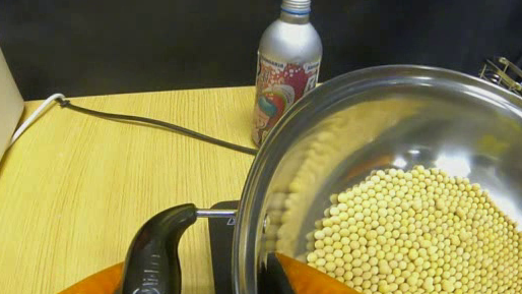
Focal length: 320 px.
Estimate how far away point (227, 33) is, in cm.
49.3
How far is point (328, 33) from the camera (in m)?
0.50
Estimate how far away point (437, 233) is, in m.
0.17
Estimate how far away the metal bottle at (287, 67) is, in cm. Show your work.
True size ≈ 5.6 cm
Edge pixels: (257, 65), (319, 71)
Size in pixels = sqrt((319 - 257)^2 + (71 - 65)^2) = 62 px
Distance from the camera = focal length * true size / size in pixels = 320 * 5.6 / 62 = 28.9 cm
